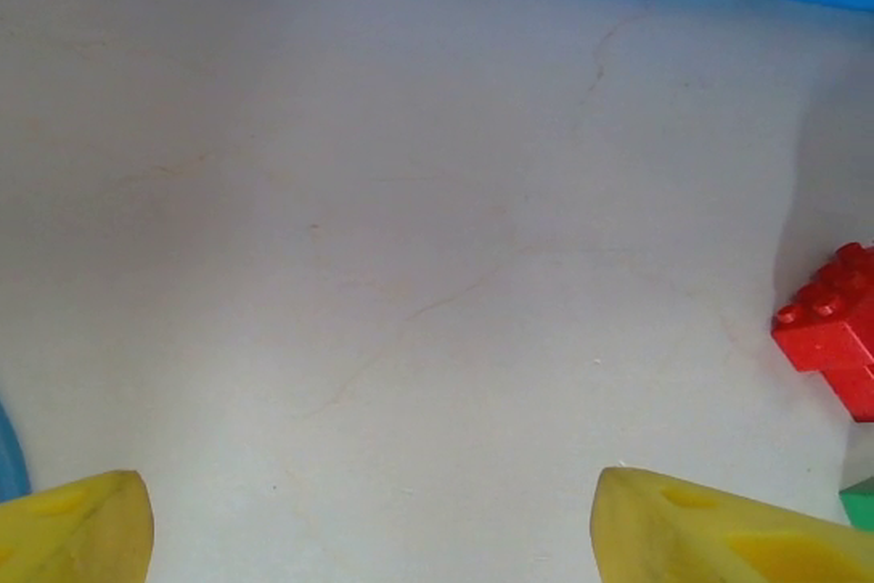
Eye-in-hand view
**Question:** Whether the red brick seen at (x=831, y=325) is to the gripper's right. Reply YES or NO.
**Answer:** YES

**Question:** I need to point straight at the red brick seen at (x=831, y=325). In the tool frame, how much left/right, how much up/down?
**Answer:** 17.1 cm right and 4.7 cm down

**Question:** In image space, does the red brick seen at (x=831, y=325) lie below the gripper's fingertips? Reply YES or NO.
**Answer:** NO

